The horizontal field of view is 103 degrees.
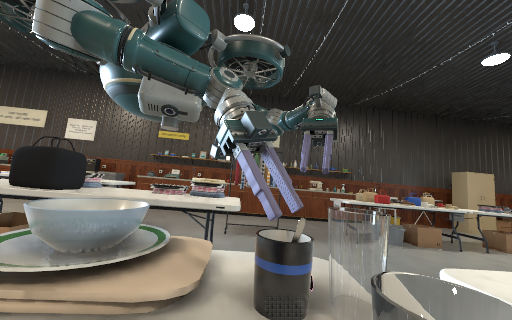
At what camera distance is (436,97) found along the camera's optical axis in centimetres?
607.3

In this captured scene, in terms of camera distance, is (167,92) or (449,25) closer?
(167,92)

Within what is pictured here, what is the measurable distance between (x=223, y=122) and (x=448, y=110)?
911.1 cm

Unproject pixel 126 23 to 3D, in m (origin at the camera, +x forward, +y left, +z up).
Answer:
(0.289, 0.181, 0.191)

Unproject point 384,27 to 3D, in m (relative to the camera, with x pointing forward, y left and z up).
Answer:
(3.935, -2.450, 2.526)

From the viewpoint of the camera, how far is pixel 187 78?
1.047 feet

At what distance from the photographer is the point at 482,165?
279.20 inches

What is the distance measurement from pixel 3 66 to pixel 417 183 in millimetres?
13269

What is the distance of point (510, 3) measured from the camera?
131.24 inches

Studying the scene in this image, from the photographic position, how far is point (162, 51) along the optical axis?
30.4 cm

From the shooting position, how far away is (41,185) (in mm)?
1402

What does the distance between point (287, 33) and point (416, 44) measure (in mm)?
2655

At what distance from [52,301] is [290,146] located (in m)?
6.50

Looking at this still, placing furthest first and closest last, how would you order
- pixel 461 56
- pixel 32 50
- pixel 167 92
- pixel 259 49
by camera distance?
pixel 32 50 → pixel 461 56 → pixel 259 49 → pixel 167 92

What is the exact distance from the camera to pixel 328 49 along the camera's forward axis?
458.0 cm

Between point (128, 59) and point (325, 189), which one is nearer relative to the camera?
point (128, 59)

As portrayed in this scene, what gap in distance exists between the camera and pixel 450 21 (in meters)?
3.70

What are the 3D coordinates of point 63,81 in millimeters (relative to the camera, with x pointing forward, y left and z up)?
(6182, 5765, 2351)

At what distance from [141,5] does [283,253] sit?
517.4 cm

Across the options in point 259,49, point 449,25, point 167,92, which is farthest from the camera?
point 449,25

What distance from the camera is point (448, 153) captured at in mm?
7031

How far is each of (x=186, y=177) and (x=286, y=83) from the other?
13.231 feet

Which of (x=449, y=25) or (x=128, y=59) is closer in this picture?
(x=128, y=59)
